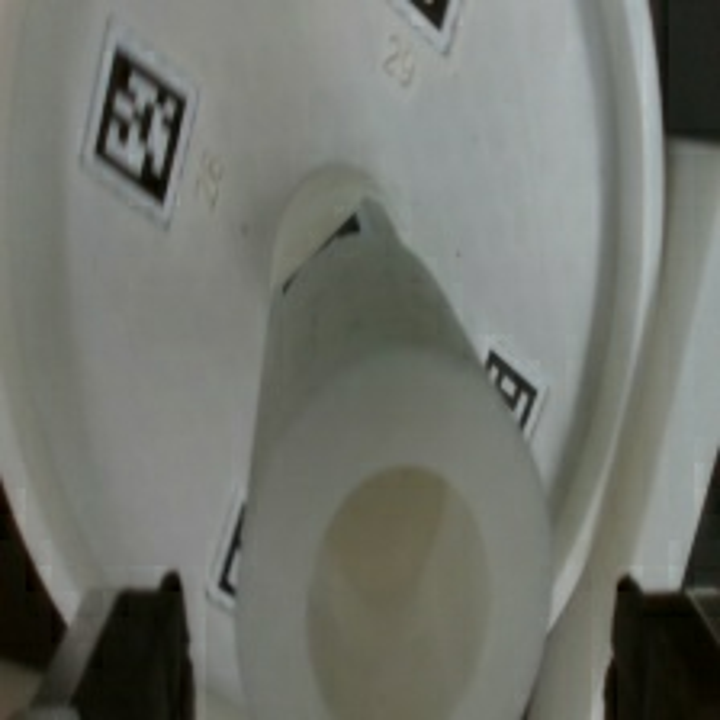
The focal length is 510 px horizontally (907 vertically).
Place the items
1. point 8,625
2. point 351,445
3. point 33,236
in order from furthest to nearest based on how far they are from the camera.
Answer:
point 8,625, point 33,236, point 351,445

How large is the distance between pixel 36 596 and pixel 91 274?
67 millimetres

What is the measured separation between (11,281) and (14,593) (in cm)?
6.3

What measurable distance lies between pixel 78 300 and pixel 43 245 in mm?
12

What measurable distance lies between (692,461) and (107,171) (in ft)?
0.592

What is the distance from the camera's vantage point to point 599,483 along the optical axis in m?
0.171

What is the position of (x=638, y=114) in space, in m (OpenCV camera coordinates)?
(0.082, -0.041, 0.153)

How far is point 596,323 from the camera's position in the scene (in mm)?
173

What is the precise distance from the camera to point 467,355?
2.62 inches

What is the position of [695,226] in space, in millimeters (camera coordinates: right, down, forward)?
(99, -22, 153)

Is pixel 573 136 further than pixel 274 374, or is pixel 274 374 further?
pixel 573 136

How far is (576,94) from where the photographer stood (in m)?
0.160

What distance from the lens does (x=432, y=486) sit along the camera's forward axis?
0.081m

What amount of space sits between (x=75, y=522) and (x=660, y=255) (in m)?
0.189

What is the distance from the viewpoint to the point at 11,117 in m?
0.136

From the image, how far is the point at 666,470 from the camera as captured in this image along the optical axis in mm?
157

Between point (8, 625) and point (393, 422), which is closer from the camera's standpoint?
point (393, 422)

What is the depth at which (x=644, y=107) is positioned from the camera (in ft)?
0.498

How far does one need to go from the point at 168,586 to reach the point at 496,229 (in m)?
0.119

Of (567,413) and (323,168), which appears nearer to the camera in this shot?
(323,168)

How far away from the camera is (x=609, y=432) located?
17.0cm

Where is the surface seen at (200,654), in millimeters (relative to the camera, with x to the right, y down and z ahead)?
(-56, 58, 174)

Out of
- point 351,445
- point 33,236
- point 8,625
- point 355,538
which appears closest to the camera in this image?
point 351,445
